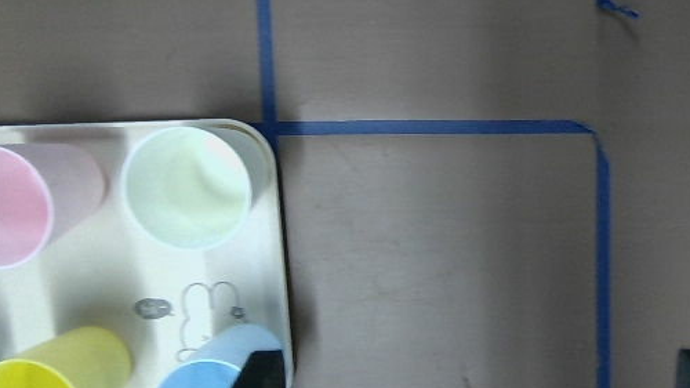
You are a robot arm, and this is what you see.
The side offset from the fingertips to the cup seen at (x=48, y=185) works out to 9.7 in left.
